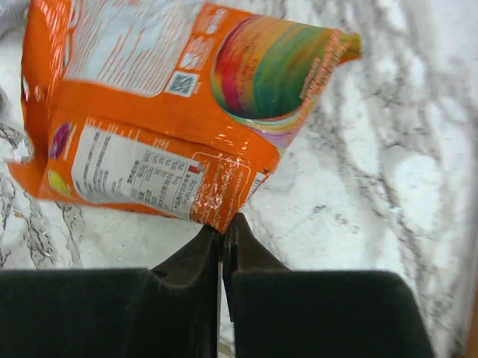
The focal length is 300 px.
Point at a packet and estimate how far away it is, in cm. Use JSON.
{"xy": [165, 106], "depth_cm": 12.2}
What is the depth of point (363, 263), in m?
0.23
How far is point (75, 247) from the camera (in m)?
0.19
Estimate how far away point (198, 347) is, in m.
0.06
